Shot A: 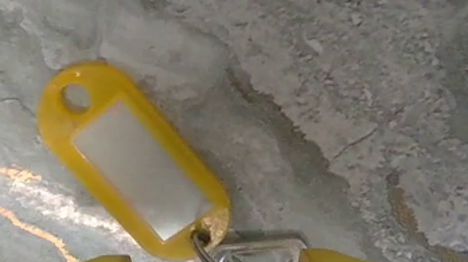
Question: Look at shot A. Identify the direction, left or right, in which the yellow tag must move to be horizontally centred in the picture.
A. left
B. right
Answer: B

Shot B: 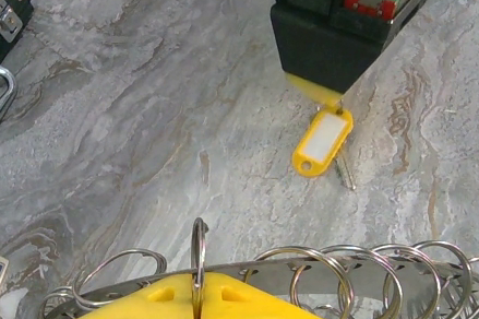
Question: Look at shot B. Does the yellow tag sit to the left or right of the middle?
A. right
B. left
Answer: A

